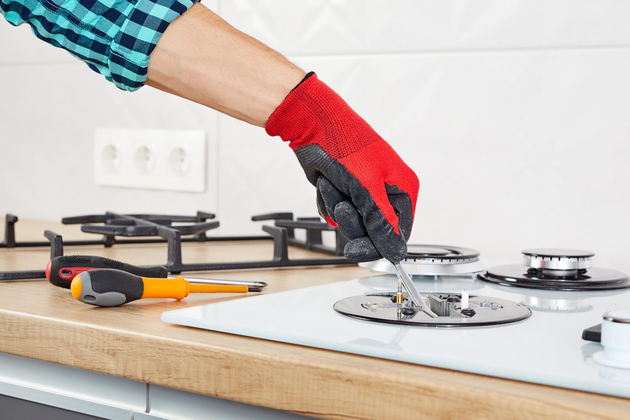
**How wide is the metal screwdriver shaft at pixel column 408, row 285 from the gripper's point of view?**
about 9 millimeters

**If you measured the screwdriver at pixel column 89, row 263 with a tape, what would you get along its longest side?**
about 215 millimeters

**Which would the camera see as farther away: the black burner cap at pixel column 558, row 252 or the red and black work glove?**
the black burner cap

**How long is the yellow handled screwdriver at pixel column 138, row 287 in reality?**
about 171 millimeters

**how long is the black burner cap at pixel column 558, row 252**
about 78 millimeters

